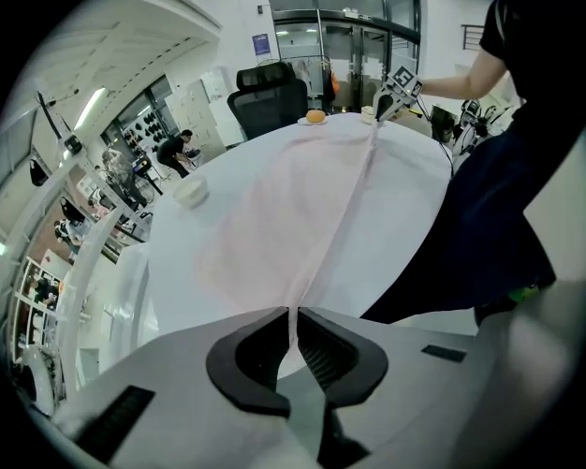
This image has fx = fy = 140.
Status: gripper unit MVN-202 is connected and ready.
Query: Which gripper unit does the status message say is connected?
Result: The connected gripper unit is MVN-202.
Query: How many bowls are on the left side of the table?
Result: One.
Query: In this picture, how far from the camera is the spot at [327, 241]? Give it in cm.
Result: 21.7 cm
Query: Estimate how far from the lens the towel @ [302, 203] is. Give it in cm.
Result: 26.8 cm
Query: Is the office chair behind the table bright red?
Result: No, it's black.
Query: distance camera the spot at [264, 202]
Give it in cm.
Result: 28.6 cm
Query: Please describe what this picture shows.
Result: A gripper with black jaws holds one end of a pale pink cloth stretched over a white table, while a person in dark clothes stands at the right and others are in the room behind.
